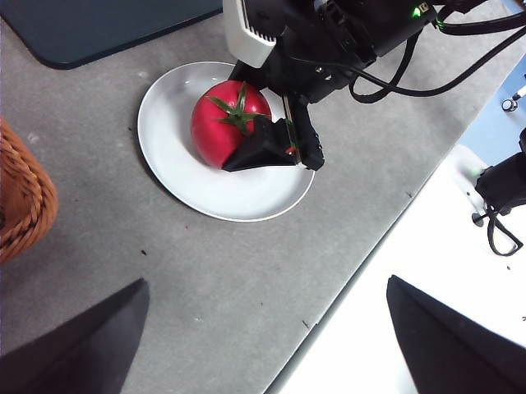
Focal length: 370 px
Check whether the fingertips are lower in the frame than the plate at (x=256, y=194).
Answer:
Yes
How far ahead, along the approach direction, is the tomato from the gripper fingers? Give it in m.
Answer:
0.235 m
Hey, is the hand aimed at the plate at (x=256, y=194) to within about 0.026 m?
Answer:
No
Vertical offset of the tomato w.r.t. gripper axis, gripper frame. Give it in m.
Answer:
Up by 0.023 m
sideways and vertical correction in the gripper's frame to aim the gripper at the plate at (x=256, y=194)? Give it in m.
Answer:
Left by 0.014 m / down by 0.059 m
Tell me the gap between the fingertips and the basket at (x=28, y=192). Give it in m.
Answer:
0.205 m
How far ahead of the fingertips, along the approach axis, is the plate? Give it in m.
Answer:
0.251 m
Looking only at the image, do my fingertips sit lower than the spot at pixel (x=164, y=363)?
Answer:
No
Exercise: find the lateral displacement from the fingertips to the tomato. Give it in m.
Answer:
Left by 0.042 m
